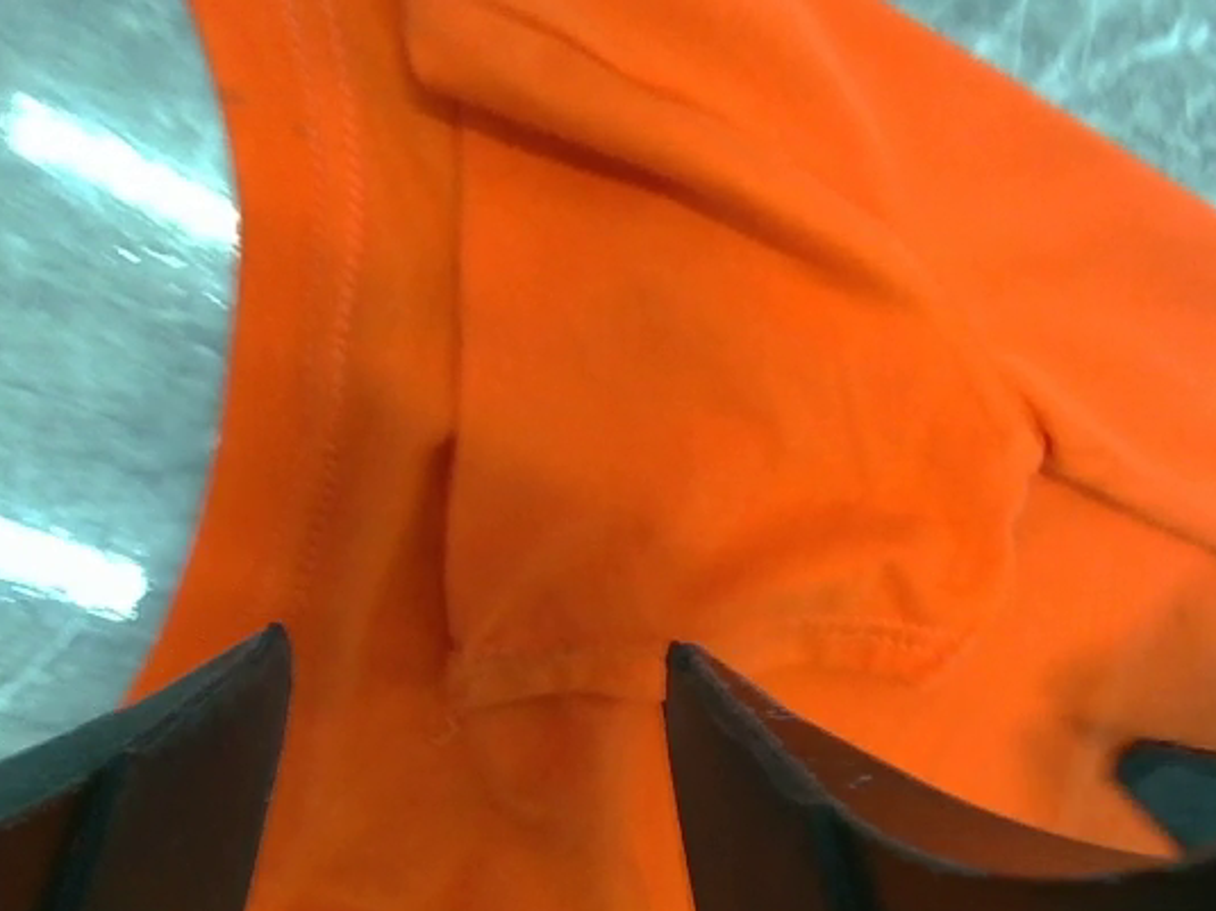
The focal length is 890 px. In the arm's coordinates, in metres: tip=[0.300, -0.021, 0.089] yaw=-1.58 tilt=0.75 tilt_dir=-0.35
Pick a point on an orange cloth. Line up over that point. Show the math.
Orange cloth: at (733, 328)
Spot straight below the gripper: (402, 575)
Offset right in the image ≈ 0.083 m
Offset up in the image ≈ 0.059 m
Image right, in the arm's axes = (cos(yaw), sin(yaw)) = (cos(-1.58), sin(-1.58)) = (-0.009, -1.000)
Image up, in the arm's axes = (-sin(yaw), cos(yaw)) = (1.000, -0.009)
Move = offset right * image right + offset up * image up = 0.083 * (-0.009, -1.000) + 0.059 * (1.000, -0.009) = (0.058, -0.084) m
Target = tip + move = (0.300, -0.021) + (0.058, -0.084) = (0.358, -0.105) m
Length of the move = sqrt(0.058^2 + (-0.084)^2) = 0.102 m
Lined up before the move (within 0.02 m)? 0.102 >= 0.02, so no
